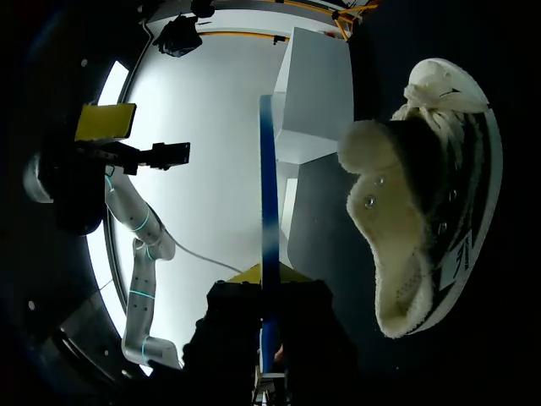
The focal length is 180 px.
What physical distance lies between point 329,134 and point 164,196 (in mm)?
1603

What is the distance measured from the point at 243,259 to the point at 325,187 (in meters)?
1.38

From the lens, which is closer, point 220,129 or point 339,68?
point 339,68

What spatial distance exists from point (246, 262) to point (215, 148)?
3.551 ft

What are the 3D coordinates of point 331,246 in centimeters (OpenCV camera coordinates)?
(12.5, 9.3, 34.7)

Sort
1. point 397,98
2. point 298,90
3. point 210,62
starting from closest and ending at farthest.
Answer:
1. point 397,98
2. point 298,90
3. point 210,62

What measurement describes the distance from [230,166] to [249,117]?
466 millimetres

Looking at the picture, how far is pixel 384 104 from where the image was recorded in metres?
0.20

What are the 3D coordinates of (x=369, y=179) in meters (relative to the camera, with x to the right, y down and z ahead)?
(0.071, -0.016, 0.115)

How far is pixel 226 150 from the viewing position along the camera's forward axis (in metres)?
1.46

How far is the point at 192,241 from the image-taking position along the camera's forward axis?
1519mm

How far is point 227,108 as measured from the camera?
1.40m

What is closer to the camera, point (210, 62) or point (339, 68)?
point (339, 68)

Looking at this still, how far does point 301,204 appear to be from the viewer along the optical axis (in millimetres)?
600

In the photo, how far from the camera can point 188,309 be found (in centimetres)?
154.1

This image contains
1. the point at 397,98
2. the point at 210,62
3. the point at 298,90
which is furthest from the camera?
the point at 210,62

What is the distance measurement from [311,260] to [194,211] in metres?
1.32

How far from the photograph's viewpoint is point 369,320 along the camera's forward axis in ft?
0.59

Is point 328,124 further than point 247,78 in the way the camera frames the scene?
No

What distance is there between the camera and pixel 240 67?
4.311 feet

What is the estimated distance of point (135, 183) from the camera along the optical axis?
140.1 cm

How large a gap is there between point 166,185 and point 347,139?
5.578 feet

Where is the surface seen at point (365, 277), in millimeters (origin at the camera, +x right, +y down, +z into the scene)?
(139, 113, 220)
